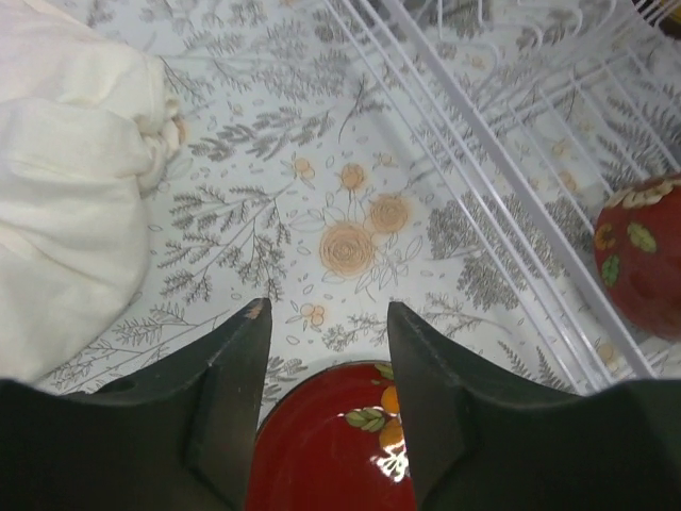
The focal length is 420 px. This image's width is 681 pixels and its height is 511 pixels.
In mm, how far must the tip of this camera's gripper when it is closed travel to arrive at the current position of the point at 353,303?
145

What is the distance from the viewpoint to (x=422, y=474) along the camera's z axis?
0.09 meters

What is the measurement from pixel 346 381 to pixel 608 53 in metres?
0.34

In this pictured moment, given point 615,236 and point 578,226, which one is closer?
point 615,236

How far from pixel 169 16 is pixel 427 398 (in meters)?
0.36

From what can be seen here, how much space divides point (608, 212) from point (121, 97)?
33.0cm

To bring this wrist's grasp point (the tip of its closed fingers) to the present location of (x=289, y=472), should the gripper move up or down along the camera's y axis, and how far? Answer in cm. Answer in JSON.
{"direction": "down", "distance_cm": 11.3}

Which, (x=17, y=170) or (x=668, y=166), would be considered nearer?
(x=17, y=170)

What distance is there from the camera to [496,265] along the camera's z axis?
0.994ft

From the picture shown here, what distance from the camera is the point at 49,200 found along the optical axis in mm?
245

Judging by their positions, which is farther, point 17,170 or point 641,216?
point 641,216

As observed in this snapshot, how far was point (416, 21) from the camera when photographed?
34.2 cm

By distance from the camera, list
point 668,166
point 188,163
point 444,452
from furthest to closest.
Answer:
point 668,166
point 188,163
point 444,452

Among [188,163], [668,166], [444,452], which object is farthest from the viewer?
[668,166]

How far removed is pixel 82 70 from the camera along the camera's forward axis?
0.27 meters

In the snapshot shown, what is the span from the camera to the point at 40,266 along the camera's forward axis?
255 millimetres

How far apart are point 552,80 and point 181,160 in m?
0.30

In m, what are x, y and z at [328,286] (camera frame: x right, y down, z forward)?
(-0.003, 0.019, 0.295)

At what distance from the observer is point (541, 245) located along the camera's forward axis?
31.0 cm

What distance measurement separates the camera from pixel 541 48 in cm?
34.4

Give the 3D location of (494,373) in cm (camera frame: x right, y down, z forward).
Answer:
(3.3, 2.3, 8.4)

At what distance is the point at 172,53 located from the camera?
0.33 m

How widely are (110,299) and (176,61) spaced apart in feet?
0.63

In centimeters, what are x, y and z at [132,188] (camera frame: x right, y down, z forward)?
(-12.6, -4.5, 26.3)

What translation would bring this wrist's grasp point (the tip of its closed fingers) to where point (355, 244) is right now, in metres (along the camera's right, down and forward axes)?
(0.018, -0.029, 0.152)

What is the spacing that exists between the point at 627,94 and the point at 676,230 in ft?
0.54

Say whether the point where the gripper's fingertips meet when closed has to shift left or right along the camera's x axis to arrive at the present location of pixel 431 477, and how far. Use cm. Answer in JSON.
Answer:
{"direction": "right", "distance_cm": 2.1}
